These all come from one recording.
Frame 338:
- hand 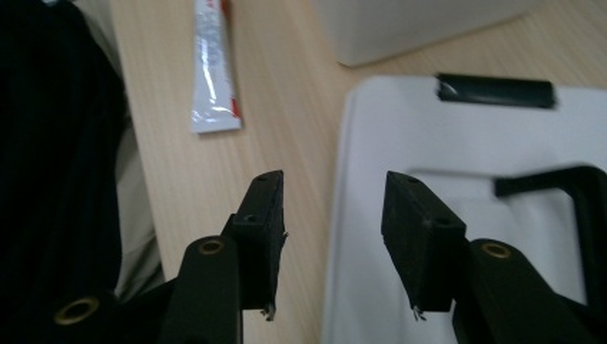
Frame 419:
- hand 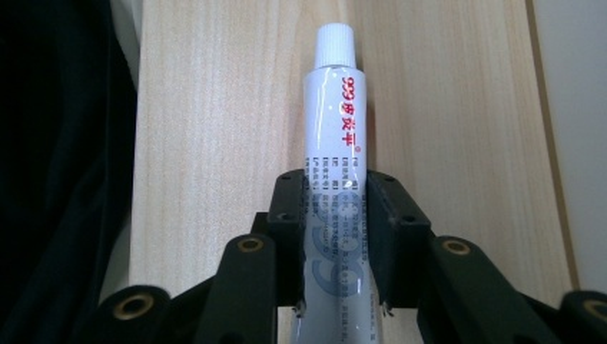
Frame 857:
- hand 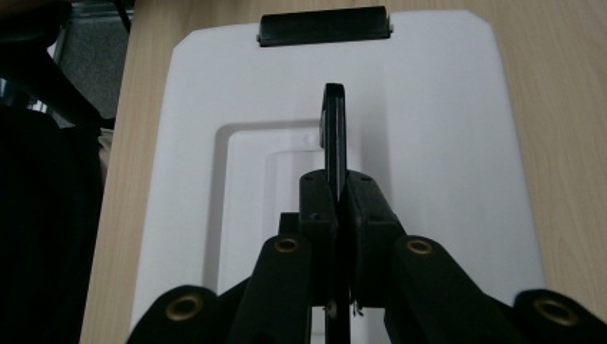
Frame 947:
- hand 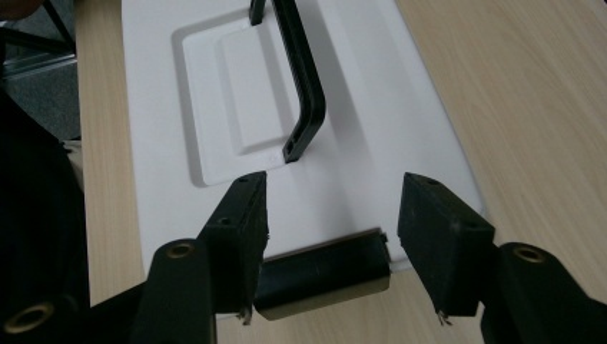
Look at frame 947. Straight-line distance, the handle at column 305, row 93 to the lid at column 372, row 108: 5.3 centimetres.
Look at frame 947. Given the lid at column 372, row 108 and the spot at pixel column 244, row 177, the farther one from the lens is the lid at column 372, row 108.
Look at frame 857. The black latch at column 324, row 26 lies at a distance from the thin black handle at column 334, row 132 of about 8.9 centimetres.
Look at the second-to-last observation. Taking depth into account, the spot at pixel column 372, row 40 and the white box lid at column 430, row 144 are 6.5 centimetres apart.
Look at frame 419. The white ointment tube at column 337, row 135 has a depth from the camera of 8.9 centimetres.
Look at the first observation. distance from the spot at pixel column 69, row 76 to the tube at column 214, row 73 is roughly 17.5 centimetres
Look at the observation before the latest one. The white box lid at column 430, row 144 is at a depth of 13.4 centimetres.
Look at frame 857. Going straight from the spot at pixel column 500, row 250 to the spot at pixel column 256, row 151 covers 11.1 centimetres.
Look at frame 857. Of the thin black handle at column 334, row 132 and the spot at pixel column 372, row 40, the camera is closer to the thin black handle at column 334, row 132.
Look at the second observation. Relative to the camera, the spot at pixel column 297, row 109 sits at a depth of 12.4 centimetres.
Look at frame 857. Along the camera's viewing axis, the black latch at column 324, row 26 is 16.3 centimetres out.
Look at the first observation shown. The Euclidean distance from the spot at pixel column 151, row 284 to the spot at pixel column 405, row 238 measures 30.4 centimetres.
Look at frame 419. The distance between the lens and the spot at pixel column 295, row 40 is 12.9 centimetres.
